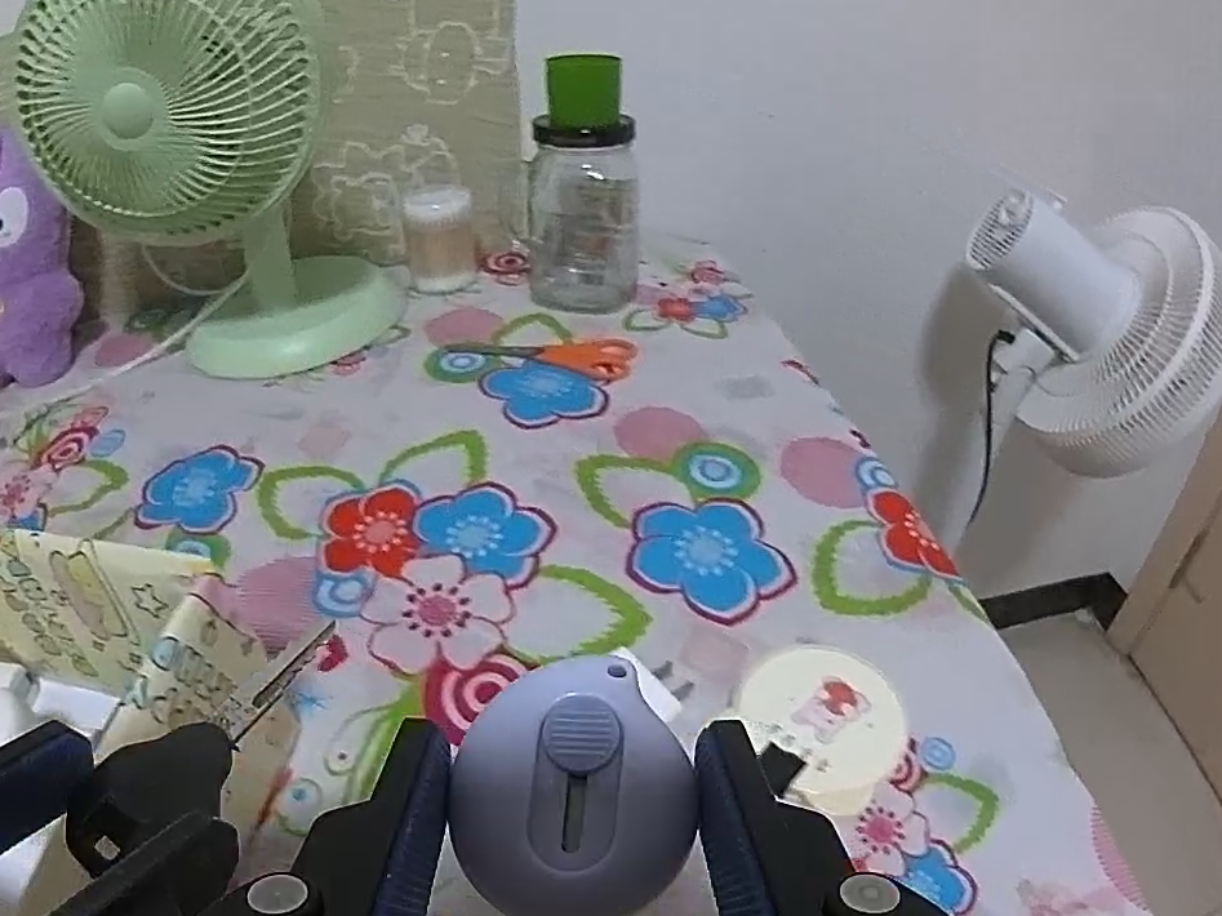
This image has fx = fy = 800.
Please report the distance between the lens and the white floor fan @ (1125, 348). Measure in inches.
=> 22.2 in
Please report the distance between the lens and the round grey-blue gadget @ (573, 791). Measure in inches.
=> 4.5 in
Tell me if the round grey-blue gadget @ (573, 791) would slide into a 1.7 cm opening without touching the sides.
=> no
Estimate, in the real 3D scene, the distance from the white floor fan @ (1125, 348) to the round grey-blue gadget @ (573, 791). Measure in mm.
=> 697 mm
